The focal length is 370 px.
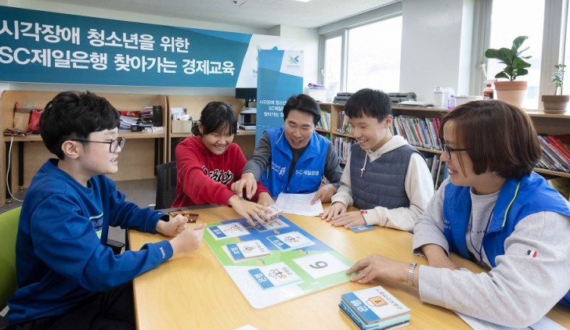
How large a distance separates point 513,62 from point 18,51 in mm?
5172

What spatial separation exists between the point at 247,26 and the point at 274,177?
4.66 meters

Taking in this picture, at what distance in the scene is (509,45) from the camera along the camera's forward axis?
3.45 metres

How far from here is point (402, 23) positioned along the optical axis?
175 inches

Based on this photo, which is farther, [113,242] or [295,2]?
[295,2]

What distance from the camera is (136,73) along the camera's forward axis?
5049 millimetres

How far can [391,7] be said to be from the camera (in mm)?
4599

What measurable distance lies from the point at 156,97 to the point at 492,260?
5.22 meters

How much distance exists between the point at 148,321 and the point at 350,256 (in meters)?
0.69

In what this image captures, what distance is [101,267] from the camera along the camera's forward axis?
1038 millimetres

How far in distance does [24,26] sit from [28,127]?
1212 mm

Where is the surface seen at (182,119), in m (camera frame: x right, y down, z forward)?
(-1.47, -0.66, 5.28)

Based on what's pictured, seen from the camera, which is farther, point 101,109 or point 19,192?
point 19,192

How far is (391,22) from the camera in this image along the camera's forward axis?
15.8ft

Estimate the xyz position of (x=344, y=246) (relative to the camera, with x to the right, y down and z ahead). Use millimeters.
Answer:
(221, 303, 1371)

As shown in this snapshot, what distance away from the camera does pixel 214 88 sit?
598cm

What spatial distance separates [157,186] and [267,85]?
282 centimetres

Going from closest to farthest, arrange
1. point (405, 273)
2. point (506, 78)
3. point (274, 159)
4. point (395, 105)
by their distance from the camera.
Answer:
point (405, 273), point (274, 159), point (506, 78), point (395, 105)

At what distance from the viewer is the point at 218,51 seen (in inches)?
216

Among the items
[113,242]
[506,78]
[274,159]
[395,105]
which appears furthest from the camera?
[395,105]

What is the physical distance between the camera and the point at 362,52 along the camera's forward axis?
535 centimetres

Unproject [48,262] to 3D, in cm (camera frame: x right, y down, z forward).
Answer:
(-68, 28, 106)
